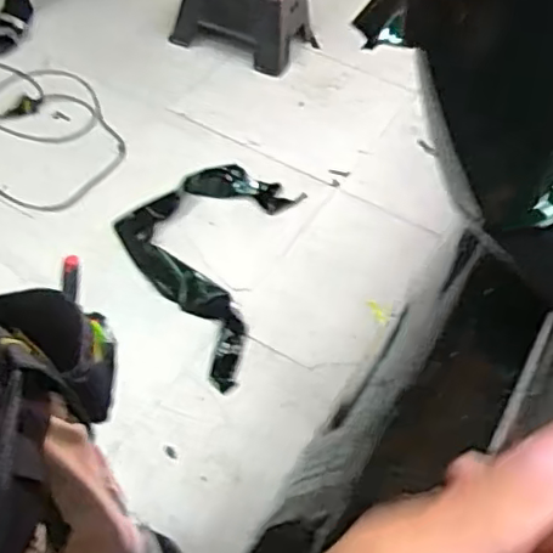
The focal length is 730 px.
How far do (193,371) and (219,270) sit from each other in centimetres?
29.9

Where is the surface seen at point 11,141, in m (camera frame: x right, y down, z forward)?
(-0.773, -0.393, 2.099)

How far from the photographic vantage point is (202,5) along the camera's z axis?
245.8 centimetres

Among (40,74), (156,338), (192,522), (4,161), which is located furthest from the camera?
(40,74)

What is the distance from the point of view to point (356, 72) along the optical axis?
2.50 m

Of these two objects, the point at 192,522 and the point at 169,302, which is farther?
the point at 169,302

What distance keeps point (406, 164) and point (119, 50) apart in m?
1.03

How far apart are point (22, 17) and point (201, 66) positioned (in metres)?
0.60

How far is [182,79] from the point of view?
7.641 ft

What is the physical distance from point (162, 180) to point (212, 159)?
0.521ft

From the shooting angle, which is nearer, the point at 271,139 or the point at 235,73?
the point at 271,139

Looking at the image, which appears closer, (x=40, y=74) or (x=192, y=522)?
(x=192, y=522)

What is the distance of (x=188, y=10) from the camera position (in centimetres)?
247.2

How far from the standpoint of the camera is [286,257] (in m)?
1.89

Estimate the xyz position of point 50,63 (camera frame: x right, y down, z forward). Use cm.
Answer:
(-72.3, -67.9, 230.2)

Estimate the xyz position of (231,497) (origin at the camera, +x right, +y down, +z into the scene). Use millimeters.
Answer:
(-89, 433, 1428)

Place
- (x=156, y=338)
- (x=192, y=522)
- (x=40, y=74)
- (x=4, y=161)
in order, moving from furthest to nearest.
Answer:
(x=40, y=74) → (x=4, y=161) → (x=156, y=338) → (x=192, y=522)

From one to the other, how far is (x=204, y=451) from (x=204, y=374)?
20.0 cm

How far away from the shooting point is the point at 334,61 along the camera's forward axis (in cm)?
253.2

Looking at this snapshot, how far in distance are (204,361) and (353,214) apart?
24.71 inches

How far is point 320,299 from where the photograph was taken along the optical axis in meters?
1.80

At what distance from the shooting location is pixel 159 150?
2.09 m

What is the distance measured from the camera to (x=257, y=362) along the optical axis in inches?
66.09
